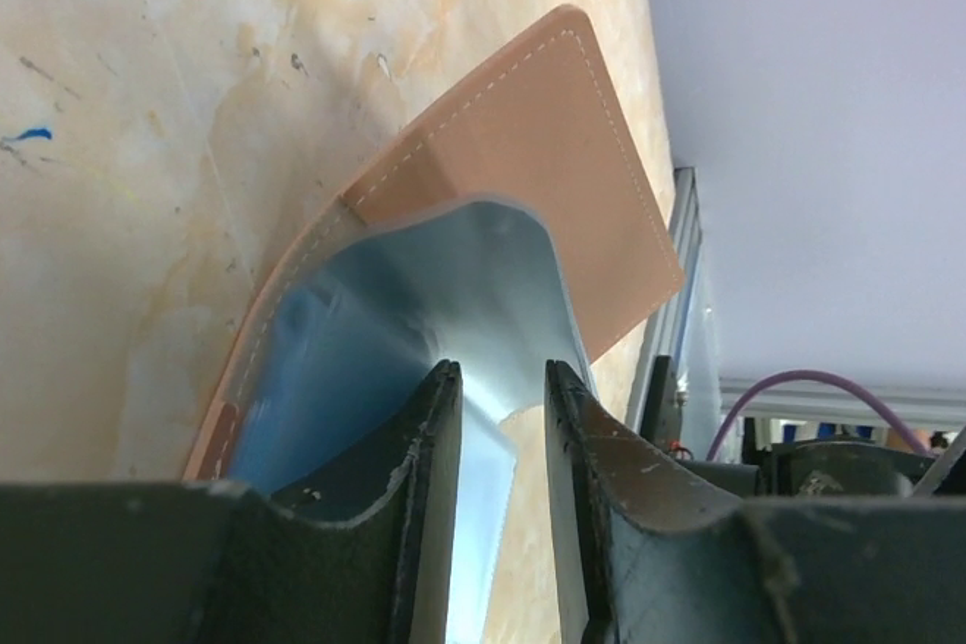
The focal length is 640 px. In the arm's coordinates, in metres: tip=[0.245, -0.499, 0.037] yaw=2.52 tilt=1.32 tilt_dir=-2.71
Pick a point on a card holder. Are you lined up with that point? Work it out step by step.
Card holder: at (529, 160)
Spot straight below the gripper: (486, 374)
Error right in the picture ≈ -0.019 m, ignoring height (the point only appears right of the landing spot because of the viewpoint)
Error up in the picture ≈ 0.044 m
Picture right, in the arm's axes = (cos(yaw), sin(yaw)) = (cos(2.52), sin(2.52)) = (-0.813, 0.582)
Picture up, in the arm's axes = (-sin(yaw), cos(yaw)) = (-0.582, -0.813)
Move = error right · picture right + error up · picture up = -0.019 · (-0.813, 0.582) + 0.044 · (-0.582, -0.813) = (-0.010, -0.047) m
Target = tip + move = (0.245, -0.499) + (-0.010, -0.047) = (0.235, -0.546) m
Length of the move = √((-0.010)² + (-0.047)²) = 0.048 m
Lined up (within 0.02 m)? 0.048 ≥ 0.02, so no
